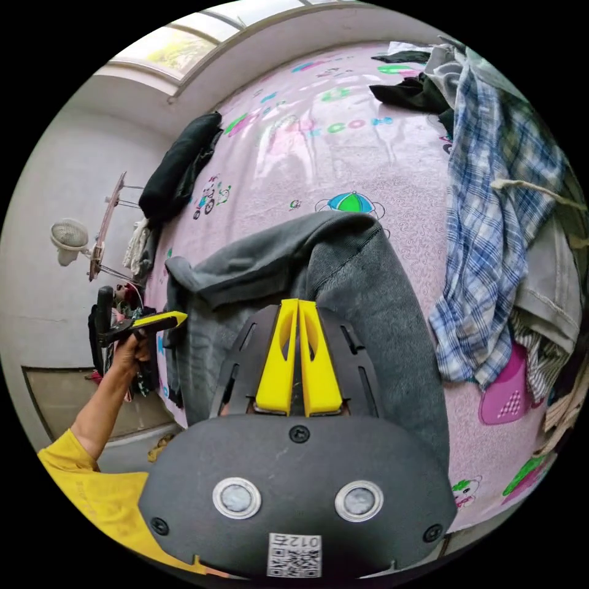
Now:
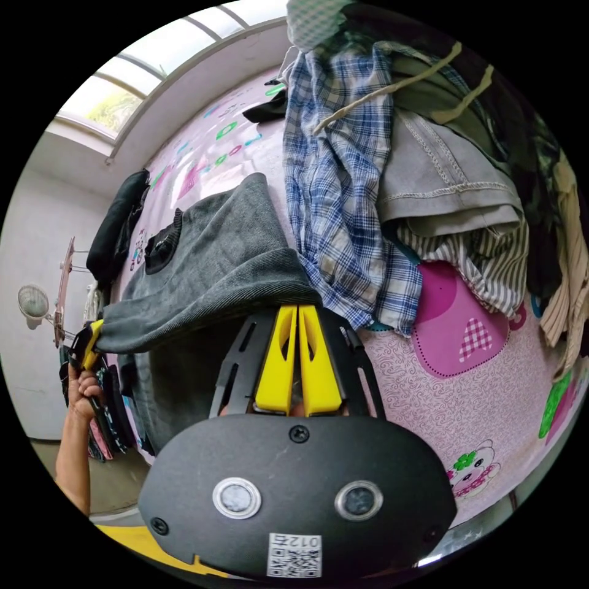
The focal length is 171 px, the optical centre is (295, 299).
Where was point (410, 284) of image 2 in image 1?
[503, 357]
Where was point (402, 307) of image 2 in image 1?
[492, 372]
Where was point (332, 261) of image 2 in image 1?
[476, 328]
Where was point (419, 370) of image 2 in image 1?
[475, 415]
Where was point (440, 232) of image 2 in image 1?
[533, 328]
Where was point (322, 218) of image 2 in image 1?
[482, 286]
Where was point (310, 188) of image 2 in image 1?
[474, 240]
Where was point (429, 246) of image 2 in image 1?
[522, 331]
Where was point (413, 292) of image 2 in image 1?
[502, 363]
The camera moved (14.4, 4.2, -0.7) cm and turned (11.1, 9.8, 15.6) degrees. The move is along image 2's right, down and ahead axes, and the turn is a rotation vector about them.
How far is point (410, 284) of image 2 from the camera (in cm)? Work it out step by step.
In image 1: (503, 357)
Lens distortion: too large to triangulate
Estimated depth ≈ 15.0 cm
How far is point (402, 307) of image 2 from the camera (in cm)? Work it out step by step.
In image 1: (492, 372)
Lens distortion: too large to triangulate
Estimated depth ≈ 15.4 cm
